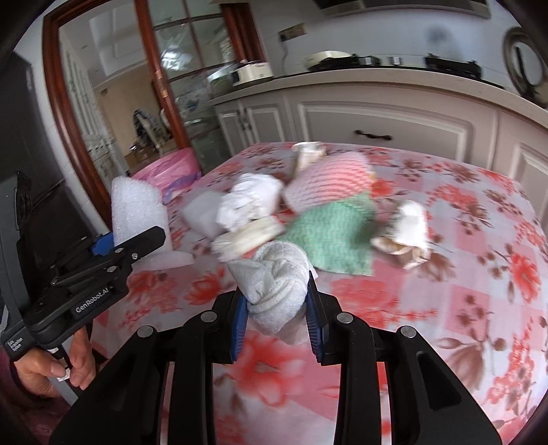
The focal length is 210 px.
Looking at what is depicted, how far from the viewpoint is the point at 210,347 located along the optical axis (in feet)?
0.21

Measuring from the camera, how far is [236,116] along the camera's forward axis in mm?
1102

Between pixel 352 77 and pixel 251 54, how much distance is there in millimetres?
1363

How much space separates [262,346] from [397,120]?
23.69 inches

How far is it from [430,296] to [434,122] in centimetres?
46.2

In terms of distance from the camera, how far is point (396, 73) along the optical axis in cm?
34.8

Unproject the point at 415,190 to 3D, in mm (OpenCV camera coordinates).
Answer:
(232, -59, 292)

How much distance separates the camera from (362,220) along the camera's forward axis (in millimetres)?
240

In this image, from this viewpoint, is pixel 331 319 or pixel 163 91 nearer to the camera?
pixel 331 319

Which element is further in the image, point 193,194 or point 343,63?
point 343,63

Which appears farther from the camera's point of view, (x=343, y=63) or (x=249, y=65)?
(x=249, y=65)

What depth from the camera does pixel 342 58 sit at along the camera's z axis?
625 mm

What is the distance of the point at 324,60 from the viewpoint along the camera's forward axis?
67.6 cm

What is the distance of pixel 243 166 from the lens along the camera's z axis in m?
0.53

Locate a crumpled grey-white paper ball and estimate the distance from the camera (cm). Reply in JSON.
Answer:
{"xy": [274, 284], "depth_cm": 10.1}

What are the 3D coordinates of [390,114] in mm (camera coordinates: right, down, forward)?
(319, -310, 466)

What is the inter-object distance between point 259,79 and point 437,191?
1.32 metres

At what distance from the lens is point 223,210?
0.26 metres
